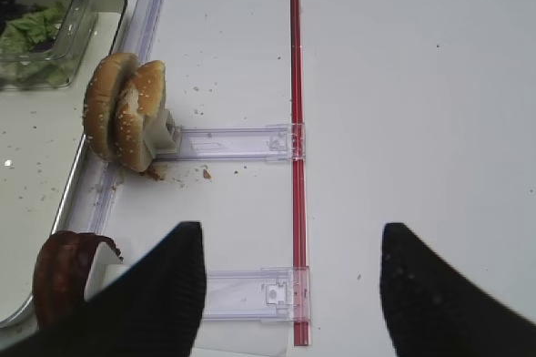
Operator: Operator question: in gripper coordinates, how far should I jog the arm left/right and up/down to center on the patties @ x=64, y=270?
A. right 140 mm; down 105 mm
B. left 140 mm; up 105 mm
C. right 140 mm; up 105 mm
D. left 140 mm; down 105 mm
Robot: D. left 140 mm; down 105 mm
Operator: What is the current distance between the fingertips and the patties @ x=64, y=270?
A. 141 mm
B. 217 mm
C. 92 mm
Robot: B. 217 mm
